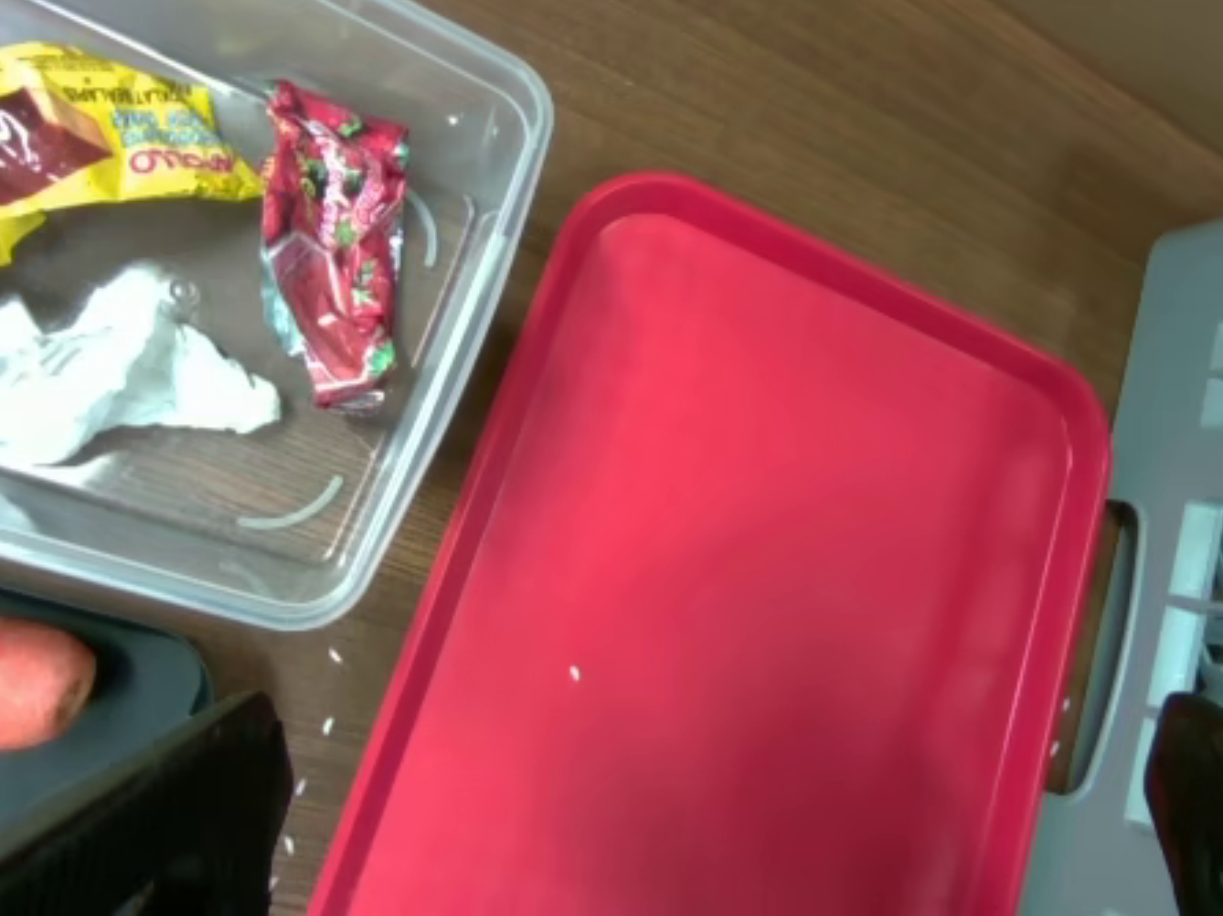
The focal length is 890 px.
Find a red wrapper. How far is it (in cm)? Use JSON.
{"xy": [335, 234], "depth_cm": 32.8}
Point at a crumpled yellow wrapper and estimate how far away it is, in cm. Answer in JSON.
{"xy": [39, 133], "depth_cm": 27.0}
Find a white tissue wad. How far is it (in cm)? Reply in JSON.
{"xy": [97, 371], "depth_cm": 29.6}
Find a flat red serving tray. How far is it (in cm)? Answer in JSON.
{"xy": [725, 451], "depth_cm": 39.4}
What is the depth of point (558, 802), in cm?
35.1
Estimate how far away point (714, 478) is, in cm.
39.1
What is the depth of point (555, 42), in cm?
38.9
